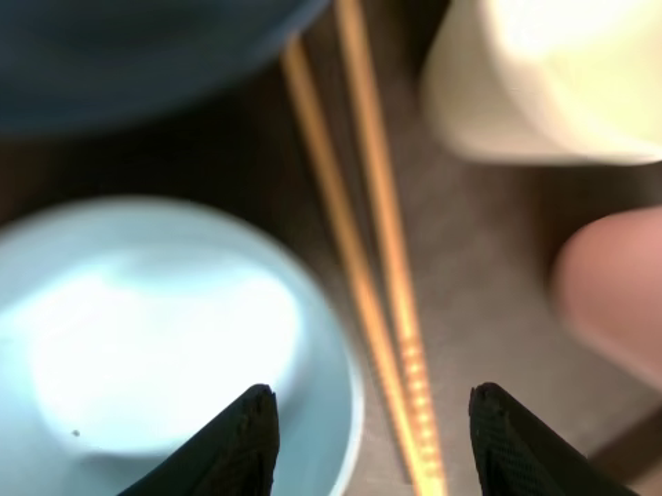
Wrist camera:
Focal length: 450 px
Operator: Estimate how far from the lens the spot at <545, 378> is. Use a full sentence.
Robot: The range from the camera to the spot at <545, 378> is 18.8 cm.
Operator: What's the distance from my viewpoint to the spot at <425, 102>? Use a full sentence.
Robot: The camera's distance to the spot at <425, 102> comes out to 17.3 cm.
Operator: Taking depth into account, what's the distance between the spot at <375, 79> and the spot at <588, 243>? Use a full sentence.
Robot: The direct distance between the spot at <375, 79> and the spot at <588, 243> works out to 10.4 cm.
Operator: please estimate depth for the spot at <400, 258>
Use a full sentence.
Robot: Seen from the camera, the spot at <400, 258> lies at a depth of 17.4 cm.
